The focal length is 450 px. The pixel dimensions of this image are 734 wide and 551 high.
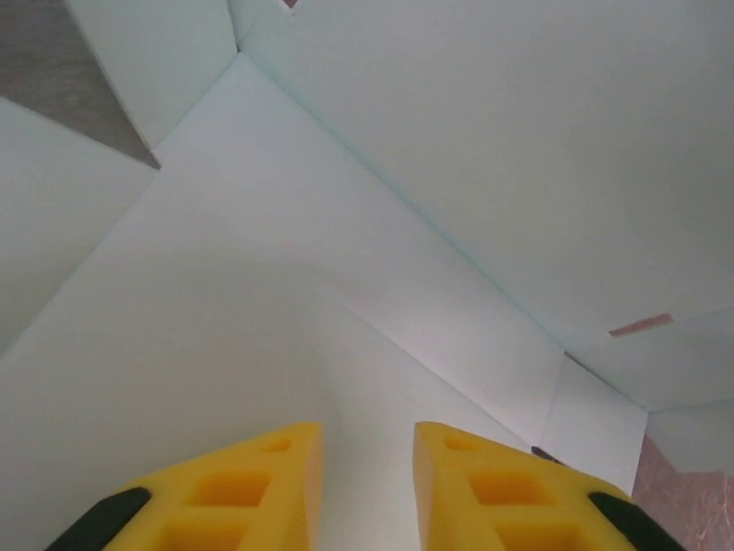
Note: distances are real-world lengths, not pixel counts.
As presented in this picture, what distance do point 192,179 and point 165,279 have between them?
24 mm

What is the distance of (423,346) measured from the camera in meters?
0.132

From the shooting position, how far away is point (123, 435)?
3.49 inches

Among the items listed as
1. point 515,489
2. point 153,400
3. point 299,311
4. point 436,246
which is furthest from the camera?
point 436,246

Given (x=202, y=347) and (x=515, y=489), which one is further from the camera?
(x=202, y=347)

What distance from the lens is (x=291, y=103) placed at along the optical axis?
12.2cm

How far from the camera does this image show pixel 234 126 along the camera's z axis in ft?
0.368

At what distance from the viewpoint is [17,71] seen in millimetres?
86

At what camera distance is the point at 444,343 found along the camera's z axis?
13.6 cm

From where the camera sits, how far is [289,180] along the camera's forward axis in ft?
0.386

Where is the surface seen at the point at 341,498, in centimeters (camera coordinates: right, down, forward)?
(-0.5, 5.4, 11.0)

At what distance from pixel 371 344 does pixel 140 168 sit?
0.070m

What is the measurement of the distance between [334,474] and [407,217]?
0.074m

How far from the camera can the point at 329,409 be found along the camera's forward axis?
113mm

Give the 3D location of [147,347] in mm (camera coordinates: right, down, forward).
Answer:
(-45, 15, 94)

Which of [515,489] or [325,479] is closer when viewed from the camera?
[515,489]

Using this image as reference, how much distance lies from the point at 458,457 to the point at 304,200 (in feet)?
0.242

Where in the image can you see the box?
(459, 171)
